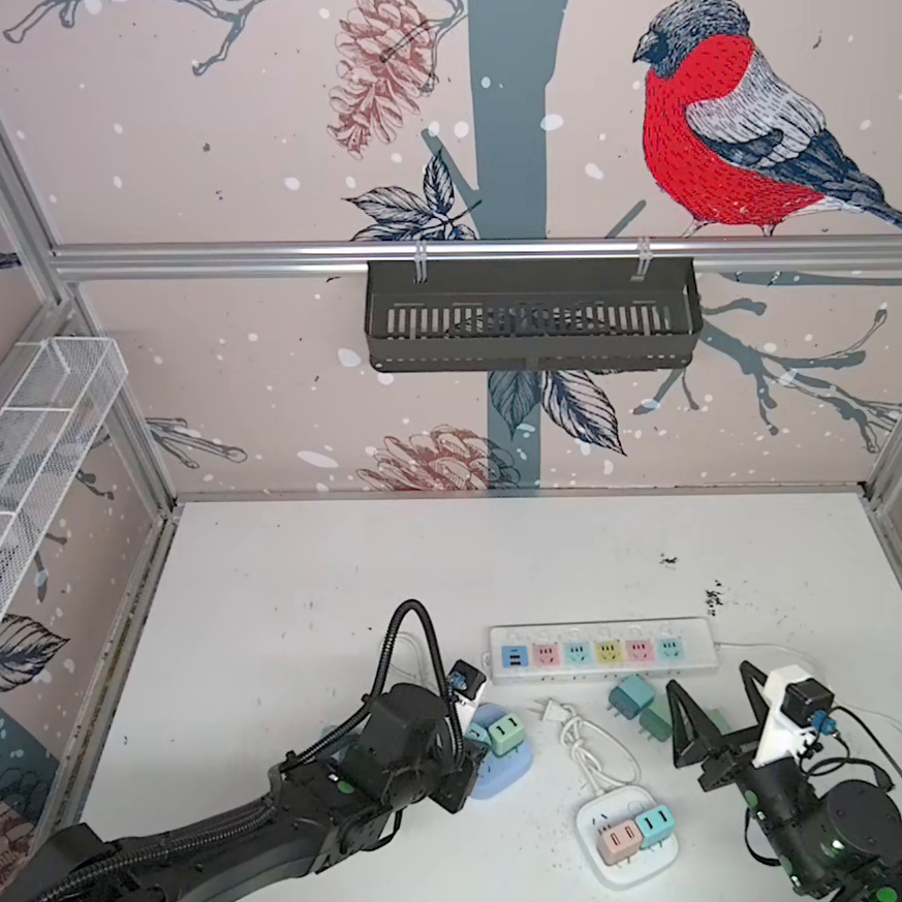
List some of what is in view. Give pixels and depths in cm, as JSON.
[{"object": "pink charger plug", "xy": [620, 843], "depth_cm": 79.9}, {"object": "dark teal charger plug", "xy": [631, 697], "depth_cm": 96.4}]
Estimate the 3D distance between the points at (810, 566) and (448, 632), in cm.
55.9
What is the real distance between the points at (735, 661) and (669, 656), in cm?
10.1
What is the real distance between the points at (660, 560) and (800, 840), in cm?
57.7
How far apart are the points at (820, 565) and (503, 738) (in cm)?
59.0
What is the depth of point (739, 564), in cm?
114.3
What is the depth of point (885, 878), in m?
0.561
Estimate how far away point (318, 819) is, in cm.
59.7
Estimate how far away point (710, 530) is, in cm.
119.7
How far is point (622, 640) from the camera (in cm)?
101.8
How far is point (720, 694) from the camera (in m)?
0.996
